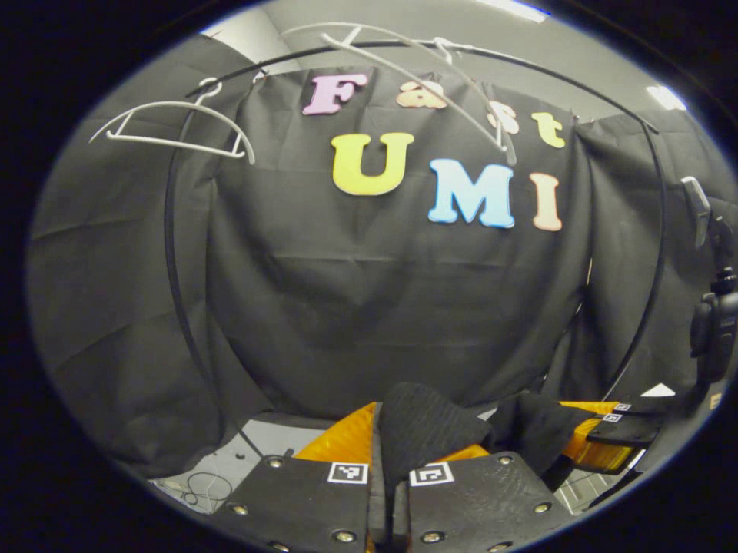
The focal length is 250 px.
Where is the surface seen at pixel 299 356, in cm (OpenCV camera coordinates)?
(-16.7, 21.3, 53.7)

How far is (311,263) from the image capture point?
483 mm

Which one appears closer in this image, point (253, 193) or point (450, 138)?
point (450, 138)

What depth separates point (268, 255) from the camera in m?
0.478

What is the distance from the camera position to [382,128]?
410 millimetres

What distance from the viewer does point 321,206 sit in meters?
0.465

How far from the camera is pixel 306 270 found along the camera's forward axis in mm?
486

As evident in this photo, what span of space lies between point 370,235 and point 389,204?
7.7cm

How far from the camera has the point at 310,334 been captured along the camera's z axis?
0.523 m

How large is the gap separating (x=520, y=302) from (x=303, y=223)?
51.6 centimetres

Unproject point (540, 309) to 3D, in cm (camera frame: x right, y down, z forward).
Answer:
(40.6, 9.0, 47.9)

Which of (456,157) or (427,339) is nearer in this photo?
(456,157)

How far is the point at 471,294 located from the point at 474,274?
0.050 metres

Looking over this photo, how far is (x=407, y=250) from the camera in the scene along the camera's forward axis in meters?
0.473

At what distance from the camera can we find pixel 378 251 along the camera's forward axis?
47.6cm

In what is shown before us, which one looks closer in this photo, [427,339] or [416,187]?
[416,187]

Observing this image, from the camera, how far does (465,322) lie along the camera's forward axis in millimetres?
505

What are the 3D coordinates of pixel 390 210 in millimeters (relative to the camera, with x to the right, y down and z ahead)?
(39, -146, 459)

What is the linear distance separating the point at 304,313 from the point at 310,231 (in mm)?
196

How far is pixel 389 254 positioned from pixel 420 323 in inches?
7.11

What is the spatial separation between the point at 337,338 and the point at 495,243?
41.1 centimetres
